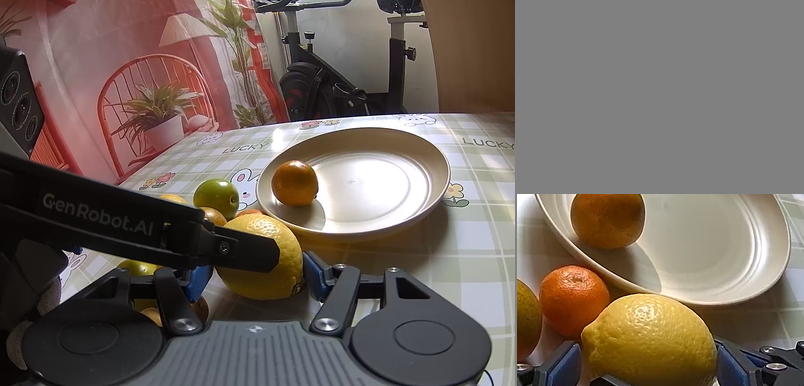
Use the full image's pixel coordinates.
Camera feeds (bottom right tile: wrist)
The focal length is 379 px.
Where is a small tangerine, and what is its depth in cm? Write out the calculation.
Position in the image: (574, 300)
Opposite edges: (547, 324), (593, 271)
Size in pixels = sqrt((593 - 547)^2 + (324 - 271)^2) = 70 px
True size: about 3.5 cm
Distance = focal length * true size / size in pixels = 379 * 3.5 / 70 = 18.9 cm
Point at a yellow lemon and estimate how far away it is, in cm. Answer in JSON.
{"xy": [649, 349], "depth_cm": 14.9}
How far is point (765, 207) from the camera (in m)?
0.30
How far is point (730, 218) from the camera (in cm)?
29.6
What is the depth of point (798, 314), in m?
0.26
